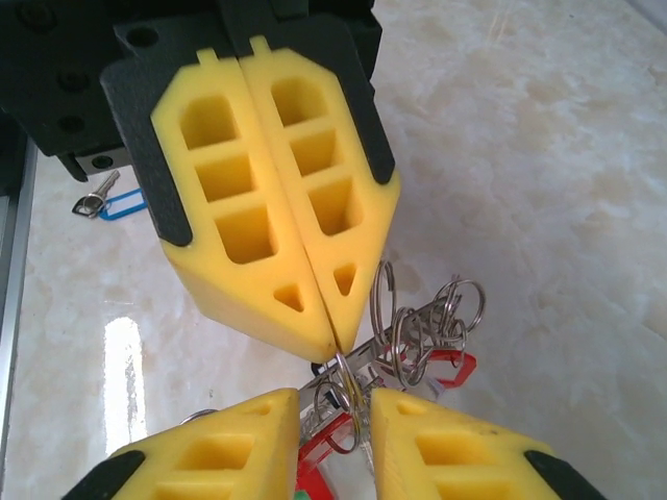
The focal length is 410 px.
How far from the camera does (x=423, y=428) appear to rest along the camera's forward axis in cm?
7.1

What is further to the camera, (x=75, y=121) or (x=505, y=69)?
(x=505, y=69)

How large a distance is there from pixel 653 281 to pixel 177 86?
375mm

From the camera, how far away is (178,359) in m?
0.280

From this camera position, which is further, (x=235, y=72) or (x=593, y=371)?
(x=593, y=371)

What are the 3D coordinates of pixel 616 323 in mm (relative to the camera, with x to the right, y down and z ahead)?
(210, 51, 301)

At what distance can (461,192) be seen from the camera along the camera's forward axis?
36.0 cm

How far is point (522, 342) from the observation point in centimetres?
29.2

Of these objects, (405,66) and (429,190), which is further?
(405,66)

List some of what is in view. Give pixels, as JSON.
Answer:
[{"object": "keyring", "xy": [423, 339]}]

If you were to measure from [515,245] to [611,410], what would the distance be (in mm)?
134

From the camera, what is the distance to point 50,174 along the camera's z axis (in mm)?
359

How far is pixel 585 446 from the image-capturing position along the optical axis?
25.8cm

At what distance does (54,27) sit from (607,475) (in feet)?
1.101

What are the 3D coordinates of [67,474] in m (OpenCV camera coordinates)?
(-0.160, 0.132, 0.244)

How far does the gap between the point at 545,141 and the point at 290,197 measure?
0.391 meters

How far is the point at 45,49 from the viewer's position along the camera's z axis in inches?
3.36

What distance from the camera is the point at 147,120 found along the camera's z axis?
0.078m
